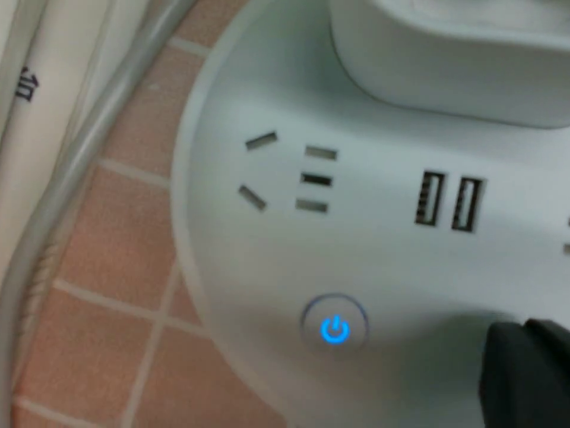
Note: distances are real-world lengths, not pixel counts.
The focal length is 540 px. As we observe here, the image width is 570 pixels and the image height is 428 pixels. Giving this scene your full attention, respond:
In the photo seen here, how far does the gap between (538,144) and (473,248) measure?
0.028 meters

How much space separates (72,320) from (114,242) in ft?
0.089

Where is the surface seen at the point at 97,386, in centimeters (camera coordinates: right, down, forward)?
(-5.6, 5.2, 16.7)

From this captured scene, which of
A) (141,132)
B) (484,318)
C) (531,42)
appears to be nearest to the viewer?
(531,42)

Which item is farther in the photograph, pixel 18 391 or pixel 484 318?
pixel 18 391

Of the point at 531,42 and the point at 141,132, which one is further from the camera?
the point at 141,132

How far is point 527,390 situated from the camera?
0.085 m

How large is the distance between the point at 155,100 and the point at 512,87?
0.102 metres

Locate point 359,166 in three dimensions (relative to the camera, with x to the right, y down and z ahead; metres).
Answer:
(0.017, -0.011, 0.124)

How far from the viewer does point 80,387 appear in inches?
6.59

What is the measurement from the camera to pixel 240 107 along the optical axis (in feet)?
0.415

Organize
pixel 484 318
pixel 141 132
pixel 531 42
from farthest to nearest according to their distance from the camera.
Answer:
pixel 141 132 > pixel 484 318 > pixel 531 42

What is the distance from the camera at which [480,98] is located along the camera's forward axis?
0.334 feet

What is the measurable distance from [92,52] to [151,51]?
16 millimetres

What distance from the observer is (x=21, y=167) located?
0.158 meters

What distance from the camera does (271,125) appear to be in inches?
4.95

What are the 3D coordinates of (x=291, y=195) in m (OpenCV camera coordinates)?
(0.001, -0.004, 0.126)

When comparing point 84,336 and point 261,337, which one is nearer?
point 261,337

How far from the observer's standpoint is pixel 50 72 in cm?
15.5

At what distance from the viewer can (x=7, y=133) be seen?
15.8 centimetres

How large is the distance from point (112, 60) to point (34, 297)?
0.073 meters

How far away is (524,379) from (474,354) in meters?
0.038

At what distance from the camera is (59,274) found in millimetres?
165
